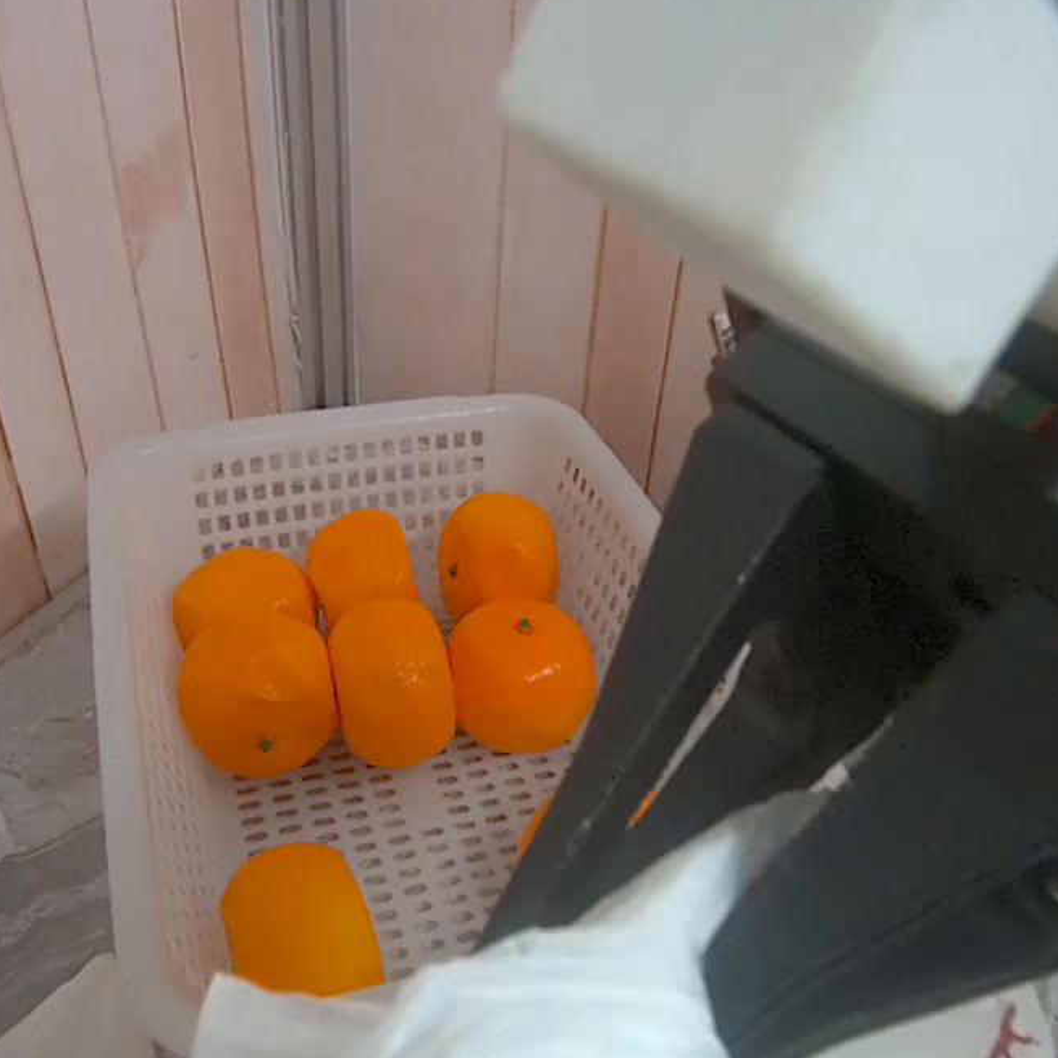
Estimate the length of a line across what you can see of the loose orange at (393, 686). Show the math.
Real size ≈ 7.5 cm
Edge pixels: (379, 598), (407, 767)
Size in the image = sqrt((407 - 379)^2 + (767 - 598)^2) = 171 px
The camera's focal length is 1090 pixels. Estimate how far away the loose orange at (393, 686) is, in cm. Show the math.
Depth = focal length * real size / size in the image = 1090 * 7.5 / 171 = 47.8 cm
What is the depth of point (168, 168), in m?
0.646
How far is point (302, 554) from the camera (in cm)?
59.9
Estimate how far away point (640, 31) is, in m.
0.075
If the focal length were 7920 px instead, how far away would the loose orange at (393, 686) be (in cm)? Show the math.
Depth = focal length * real size / size in the image = 7920 * 7.5 / 171 = 347.4 cm
